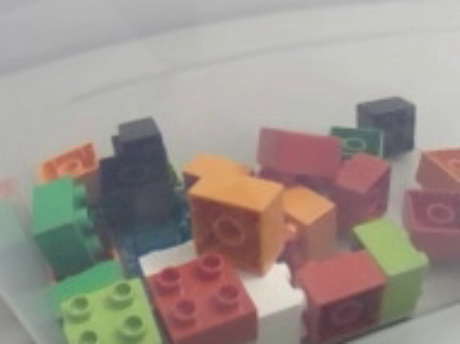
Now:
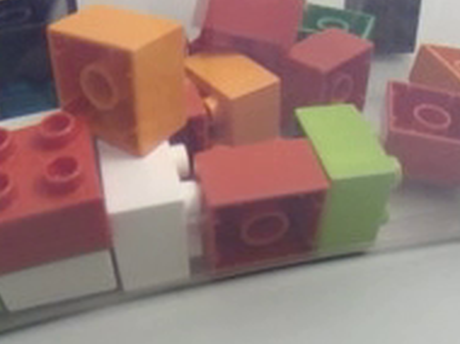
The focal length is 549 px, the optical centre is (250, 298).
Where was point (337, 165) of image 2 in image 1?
[389, 265]
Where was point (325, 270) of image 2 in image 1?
[383, 334]
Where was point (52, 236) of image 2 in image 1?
[220, 337]
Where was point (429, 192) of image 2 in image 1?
[445, 267]
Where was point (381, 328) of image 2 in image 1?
out of view
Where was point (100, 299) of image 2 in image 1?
out of view
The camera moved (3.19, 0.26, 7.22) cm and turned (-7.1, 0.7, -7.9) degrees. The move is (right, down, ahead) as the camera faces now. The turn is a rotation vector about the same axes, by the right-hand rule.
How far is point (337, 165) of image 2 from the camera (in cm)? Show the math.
Same point in image 1: (389, 265)
Lens distortion: small
With the camera's turn undone = (389, 265) rotated by (7.1, -0.7, 7.9) degrees = (392, 216)
Disparity in x = 392 - 337 = 55 px
Pixels from centre = 392 - 250 = 142 px
Depth = (focal length * move right - pixels from centre * move ahead) / disparity = (549 * 3.19 - 142 * 7.22) / 55 = (1751.31 - 1025.24) / 55 = 726.07 / 55 = 13.2 cm
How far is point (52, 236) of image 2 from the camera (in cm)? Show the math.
Same point in image 1: (220, 337)
Lens distortion: too large to triangulate
Depth by eye ≈ 11.8 cm
